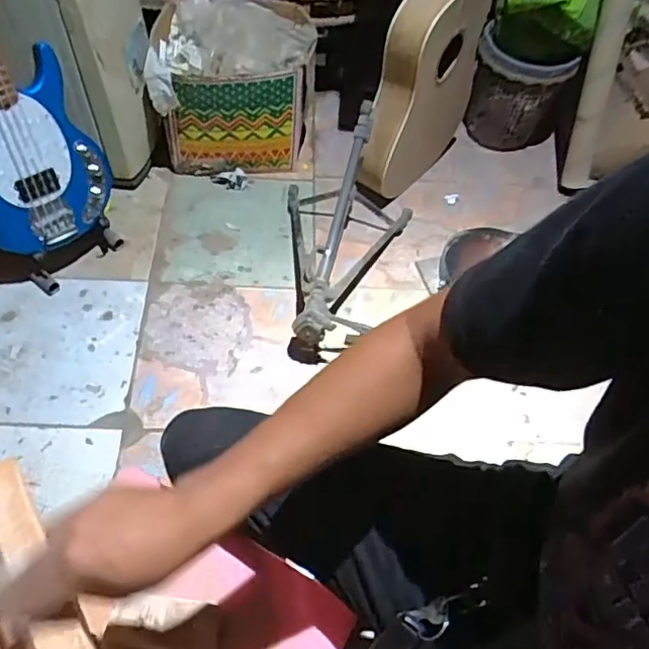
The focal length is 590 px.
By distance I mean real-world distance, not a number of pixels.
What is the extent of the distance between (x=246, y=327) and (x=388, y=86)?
627mm

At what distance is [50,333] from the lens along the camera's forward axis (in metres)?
1.292

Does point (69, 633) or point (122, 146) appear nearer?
point (69, 633)

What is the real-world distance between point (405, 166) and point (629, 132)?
1.785 ft

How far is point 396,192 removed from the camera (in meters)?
1.707

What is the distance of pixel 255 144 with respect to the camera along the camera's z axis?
5.108 ft

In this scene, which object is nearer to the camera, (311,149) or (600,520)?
(600,520)

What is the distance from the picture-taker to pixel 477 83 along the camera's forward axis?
5.538 feet

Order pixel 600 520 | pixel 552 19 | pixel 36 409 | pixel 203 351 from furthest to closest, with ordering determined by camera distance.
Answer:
pixel 552 19, pixel 203 351, pixel 36 409, pixel 600 520

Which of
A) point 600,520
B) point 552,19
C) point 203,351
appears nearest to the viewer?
point 600,520

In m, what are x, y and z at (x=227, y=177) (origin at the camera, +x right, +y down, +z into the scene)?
(-0.266, -0.395, 1.615)

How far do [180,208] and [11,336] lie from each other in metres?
0.554

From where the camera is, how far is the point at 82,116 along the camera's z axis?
1.370m

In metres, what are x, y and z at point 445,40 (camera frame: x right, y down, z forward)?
(0.251, -0.599, 1.338)

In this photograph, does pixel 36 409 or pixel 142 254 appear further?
pixel 142 254

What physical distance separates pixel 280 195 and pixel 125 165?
0.417 metres

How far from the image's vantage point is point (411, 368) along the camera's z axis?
43.9 centimetres

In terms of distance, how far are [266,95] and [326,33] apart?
35.6 centimetres

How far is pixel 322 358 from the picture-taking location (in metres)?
1.324

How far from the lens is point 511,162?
5.841 feet

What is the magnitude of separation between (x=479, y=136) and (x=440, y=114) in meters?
0.210

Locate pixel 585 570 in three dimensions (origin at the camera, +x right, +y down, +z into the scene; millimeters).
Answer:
(173, 165, 398)

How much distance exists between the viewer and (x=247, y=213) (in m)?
1.600
